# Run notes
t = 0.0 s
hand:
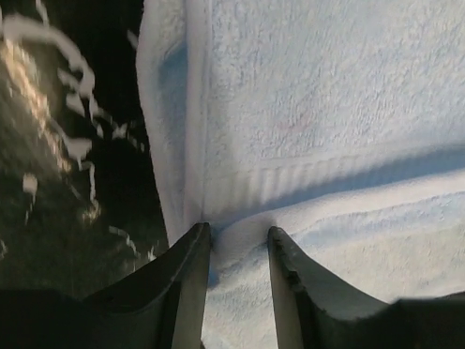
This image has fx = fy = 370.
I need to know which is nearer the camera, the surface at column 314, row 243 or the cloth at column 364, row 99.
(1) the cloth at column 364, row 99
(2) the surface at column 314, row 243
1
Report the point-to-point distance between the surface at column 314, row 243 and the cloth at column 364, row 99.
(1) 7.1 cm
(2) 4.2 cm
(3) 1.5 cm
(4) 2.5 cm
1
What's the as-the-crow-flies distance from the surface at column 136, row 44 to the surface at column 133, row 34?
0.3 cm
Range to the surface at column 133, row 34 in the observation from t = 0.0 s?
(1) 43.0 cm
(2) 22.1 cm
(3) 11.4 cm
3
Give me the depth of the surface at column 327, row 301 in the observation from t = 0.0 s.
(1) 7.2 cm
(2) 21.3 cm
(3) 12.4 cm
1
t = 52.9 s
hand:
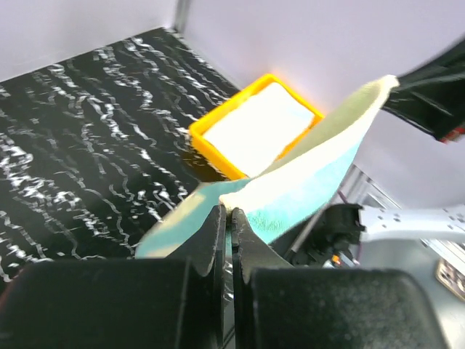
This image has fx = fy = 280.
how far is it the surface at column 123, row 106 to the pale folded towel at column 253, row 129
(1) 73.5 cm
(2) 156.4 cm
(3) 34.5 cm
3
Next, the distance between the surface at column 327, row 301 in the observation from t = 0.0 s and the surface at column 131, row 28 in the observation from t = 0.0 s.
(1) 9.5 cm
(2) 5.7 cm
1
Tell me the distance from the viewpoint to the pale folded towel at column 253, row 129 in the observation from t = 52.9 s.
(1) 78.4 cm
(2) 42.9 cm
1
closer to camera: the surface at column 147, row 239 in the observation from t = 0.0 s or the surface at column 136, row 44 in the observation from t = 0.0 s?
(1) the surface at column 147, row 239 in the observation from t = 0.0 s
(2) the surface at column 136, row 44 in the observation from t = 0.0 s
2
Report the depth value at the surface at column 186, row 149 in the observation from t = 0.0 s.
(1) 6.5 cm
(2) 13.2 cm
2
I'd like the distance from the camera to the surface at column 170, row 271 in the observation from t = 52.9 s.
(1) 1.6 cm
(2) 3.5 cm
2
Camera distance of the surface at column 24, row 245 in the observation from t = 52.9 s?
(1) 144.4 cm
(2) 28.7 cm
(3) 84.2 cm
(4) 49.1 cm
4
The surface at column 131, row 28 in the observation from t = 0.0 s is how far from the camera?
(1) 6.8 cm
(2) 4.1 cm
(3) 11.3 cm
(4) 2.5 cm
3
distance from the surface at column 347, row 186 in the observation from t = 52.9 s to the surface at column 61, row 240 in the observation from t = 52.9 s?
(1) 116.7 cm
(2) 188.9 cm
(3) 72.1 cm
3
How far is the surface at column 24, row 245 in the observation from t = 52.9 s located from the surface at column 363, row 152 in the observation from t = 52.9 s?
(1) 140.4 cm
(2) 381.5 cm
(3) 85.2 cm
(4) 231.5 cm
3
